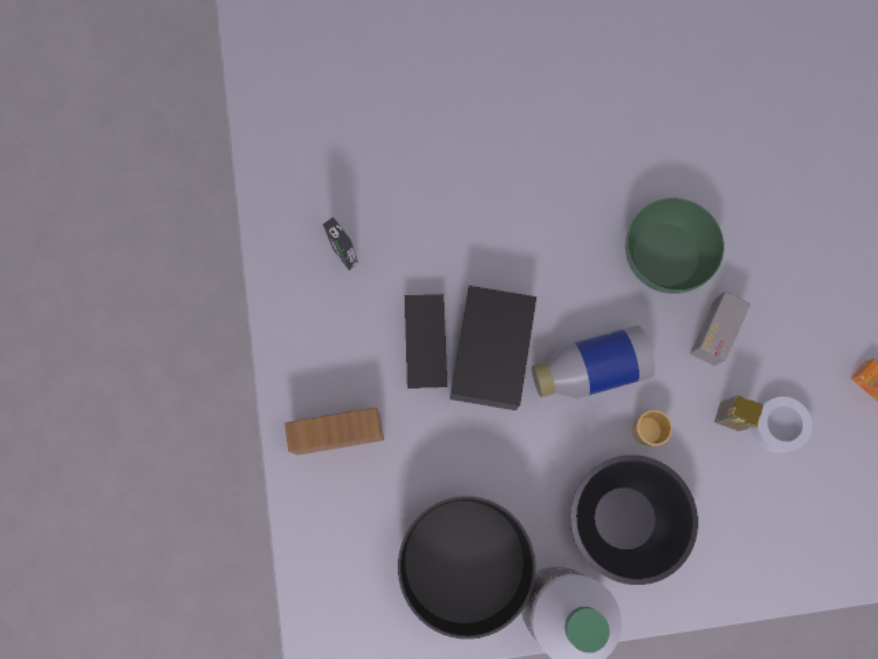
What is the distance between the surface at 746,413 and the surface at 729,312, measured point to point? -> 95 mm
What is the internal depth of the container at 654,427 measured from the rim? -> 28 mm
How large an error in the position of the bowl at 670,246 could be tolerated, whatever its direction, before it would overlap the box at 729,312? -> 18 mm
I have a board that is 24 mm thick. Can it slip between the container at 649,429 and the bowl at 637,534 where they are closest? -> no
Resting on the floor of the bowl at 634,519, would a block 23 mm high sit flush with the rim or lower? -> yes
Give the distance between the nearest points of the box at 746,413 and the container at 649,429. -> 47 mm
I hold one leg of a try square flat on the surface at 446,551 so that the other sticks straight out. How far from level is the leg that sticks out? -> 90°
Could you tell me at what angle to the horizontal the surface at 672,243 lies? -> 0°
